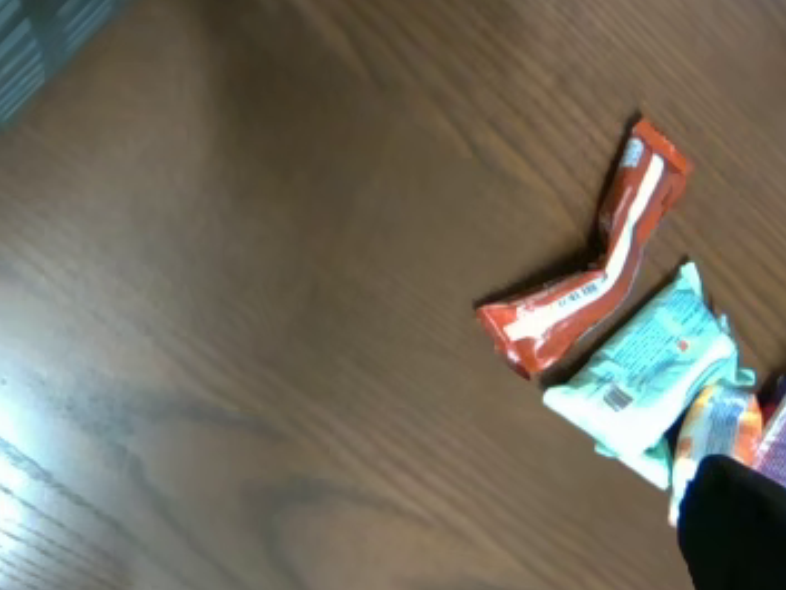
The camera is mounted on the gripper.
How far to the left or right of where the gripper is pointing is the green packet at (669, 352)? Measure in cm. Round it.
right: 19 cm
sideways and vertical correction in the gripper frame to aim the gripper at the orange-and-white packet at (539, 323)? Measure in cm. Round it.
right: 11 cm, down: 14 cm
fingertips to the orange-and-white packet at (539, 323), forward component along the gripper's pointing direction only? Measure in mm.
approx. 263 mm
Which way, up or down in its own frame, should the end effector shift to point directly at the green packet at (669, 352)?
down
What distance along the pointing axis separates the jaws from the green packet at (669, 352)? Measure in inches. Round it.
approx. 11 in
